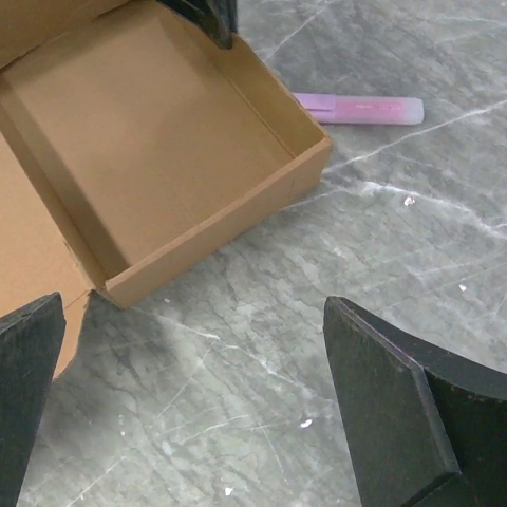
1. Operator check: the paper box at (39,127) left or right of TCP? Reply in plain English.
Aligning the TCP with the paper box at (39,127) requires a shift to the left.
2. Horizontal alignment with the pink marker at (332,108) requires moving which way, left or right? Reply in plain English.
Compared with the jaws, the pink marker at (332,108) is off to the right.
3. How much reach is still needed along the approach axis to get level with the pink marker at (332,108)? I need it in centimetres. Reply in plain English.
In the pointing direction, the distance still to close between the jaws and the pink marker at (332,108) is 24.8 cm.
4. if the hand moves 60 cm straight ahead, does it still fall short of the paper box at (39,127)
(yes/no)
no
